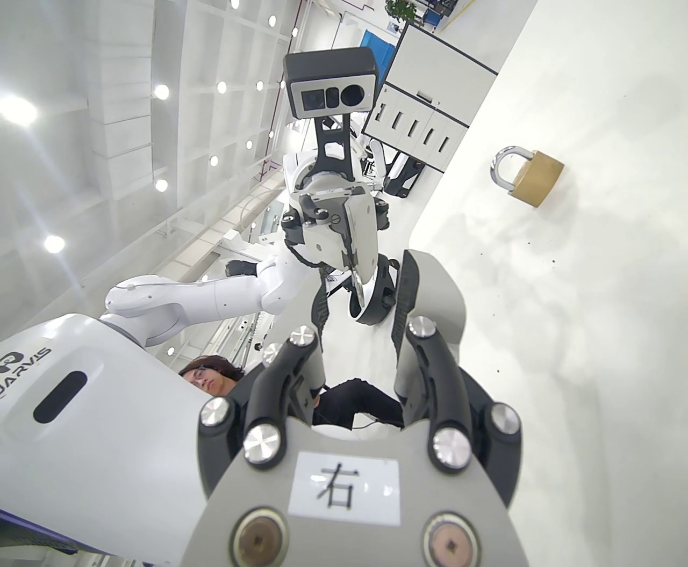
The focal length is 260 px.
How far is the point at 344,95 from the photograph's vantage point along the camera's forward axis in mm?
189

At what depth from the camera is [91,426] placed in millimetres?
288

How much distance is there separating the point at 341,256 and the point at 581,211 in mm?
198

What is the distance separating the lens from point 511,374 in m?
0.21

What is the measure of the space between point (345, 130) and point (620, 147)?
219mm

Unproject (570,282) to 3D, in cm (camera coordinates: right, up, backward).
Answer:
(16.7, -0.8, -19.0)

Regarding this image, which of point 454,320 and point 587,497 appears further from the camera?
point 587,497

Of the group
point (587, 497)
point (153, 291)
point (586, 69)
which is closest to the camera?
point (587, 497)

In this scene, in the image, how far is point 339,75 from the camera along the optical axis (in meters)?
0.17

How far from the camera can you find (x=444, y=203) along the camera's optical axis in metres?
0.48

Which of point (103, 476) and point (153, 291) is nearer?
point (103, 476)

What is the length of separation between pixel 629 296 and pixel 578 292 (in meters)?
0.04

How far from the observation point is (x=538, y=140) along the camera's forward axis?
27.7 cm

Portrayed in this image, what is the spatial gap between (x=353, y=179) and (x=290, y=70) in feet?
0.39

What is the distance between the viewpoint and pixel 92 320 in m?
0.38

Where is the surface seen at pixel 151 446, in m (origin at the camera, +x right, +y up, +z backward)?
(-0.269, -0.239, -0.320)

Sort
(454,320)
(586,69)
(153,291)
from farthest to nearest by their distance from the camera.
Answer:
1. (153,291)
2. (586,69)
3. (454,320)

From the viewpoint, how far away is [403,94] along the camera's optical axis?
5.670 ft

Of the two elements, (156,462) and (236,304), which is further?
(236,304)

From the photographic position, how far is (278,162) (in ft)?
19.60

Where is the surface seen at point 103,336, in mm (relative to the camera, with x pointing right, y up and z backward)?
(-373, -100, -359)

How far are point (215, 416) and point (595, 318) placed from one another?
220 mm

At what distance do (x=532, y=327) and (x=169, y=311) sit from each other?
0.63 m
